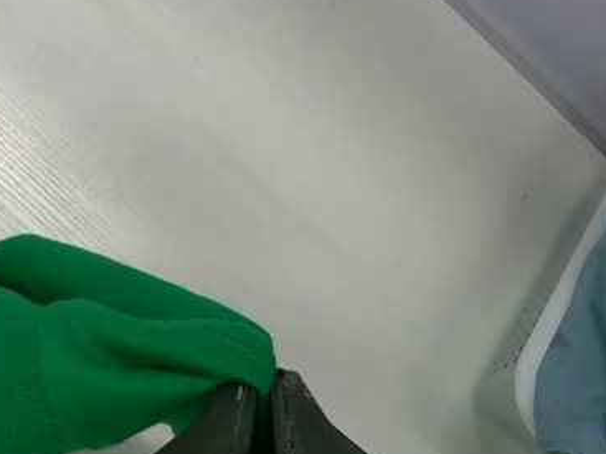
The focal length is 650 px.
need distance pixel <375, 380> to pixel <81, 370>
(1) 501 mm
(2) 354 mm
-> (2)
From this vantage point, how far off is pixel <175, 397>?
(1) 133 mm
(2) 80 mm
-> (1)
i need the depth for pixel <114, 2>
(1) 837 mm
(2) 1463 mm
(3) 479 mm
(4) 2556 mm
-> (3)
What's the spatial distance between pixel <53, 94> and pixel <507, 101>?
(1) 378 mm
(2) 781 mm
-> (1)
